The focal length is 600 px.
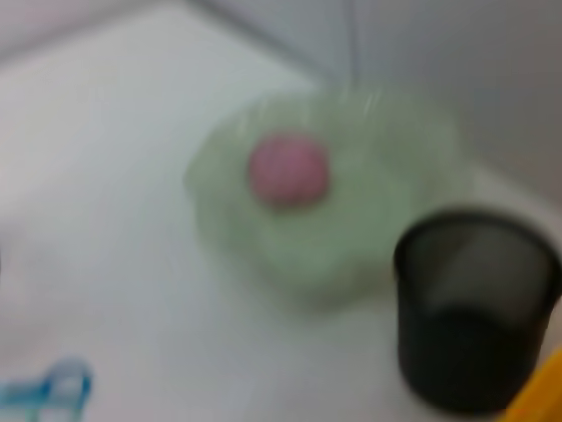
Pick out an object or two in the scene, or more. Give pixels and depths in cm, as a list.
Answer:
- plate (403,150): 50.1 cm

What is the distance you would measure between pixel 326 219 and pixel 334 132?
0.090 metres

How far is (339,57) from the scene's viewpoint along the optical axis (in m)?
0.605

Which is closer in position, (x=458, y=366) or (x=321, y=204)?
(x=458, y=366)

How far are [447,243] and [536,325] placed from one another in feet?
0.227

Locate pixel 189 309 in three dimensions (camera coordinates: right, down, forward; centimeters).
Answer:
(-6.6, 7.1, 43.9)

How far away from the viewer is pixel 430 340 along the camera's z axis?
322mm

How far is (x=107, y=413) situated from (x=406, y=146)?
0.985ft

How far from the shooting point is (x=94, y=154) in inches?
23.44

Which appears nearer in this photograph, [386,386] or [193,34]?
[386,386]

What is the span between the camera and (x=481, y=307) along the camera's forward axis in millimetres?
384

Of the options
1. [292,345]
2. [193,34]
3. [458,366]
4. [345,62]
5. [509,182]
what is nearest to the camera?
[458,366]

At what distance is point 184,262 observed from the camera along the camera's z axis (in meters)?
0.473

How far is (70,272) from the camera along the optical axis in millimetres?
482

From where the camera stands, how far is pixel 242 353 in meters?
0.406

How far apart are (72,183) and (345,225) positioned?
26.2 centimetres

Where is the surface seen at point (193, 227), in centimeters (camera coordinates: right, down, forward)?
(-7.2, 1.3, 50.1)

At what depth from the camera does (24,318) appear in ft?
1.489
